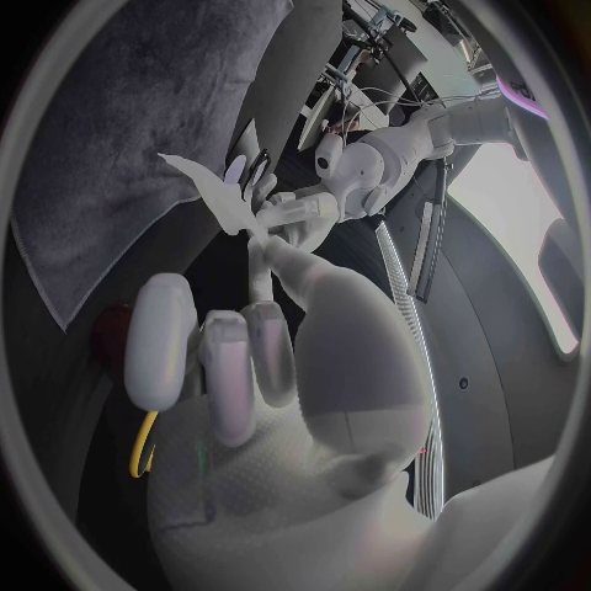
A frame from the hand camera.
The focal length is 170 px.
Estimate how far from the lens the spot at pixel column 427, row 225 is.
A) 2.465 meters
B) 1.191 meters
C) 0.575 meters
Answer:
C)
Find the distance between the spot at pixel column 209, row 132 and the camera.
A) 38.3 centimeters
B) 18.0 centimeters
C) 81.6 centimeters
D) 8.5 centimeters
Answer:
B)
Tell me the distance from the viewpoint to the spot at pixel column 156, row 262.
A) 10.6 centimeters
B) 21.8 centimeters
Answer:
B)
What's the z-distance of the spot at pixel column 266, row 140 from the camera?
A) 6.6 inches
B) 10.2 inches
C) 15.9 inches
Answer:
C)
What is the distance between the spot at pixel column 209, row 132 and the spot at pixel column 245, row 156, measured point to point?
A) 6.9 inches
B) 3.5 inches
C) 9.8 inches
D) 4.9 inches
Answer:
A)
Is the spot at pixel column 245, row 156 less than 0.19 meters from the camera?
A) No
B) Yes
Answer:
A)
